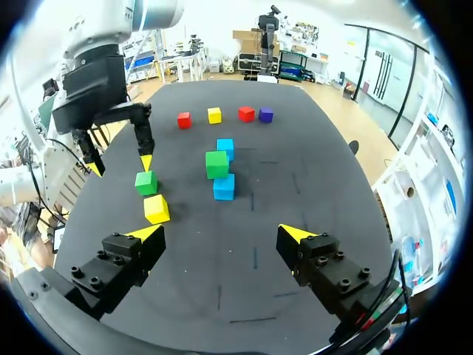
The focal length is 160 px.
Q: If we cropped this photo down to only its left half, would the green cube at (145, 182) still be in it?
A: Yes.
Q: Does hugging the right side of the frame give more or less clearance from the yellow cube at (157, 208) than hugging the left side?
A: More.
Q: If you were aiming the camera, would you swing it left or right to put the green cube at (145, 182) dead centre?
A: Left.
Q: In a horizontally flipped copy of this photo, is the yellow cube at (157, 208) to the left or right of the purple cube at (266, 114)?
A: Right.
Q: Of the statements the blue cubes is nearer or the red cube at (183, 118) is nearer, regarding closeness to the lens, which one is an error?
A: The red cube is nearer.
Q: If you index the photo as a matrix with rows counted from the top, does the red cube at (183, 118) sit in an earlier row than the blue cubes?
A: Yes.
